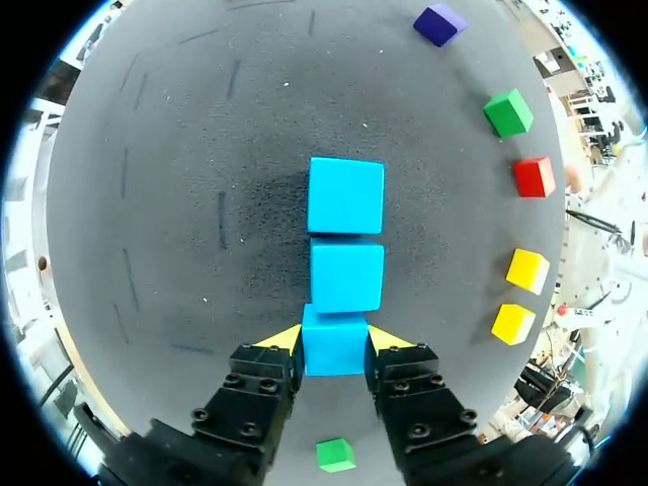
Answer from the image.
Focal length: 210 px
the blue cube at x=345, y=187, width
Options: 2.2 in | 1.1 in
1.1 in
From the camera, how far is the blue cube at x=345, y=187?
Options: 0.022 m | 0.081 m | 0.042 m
0.081 m
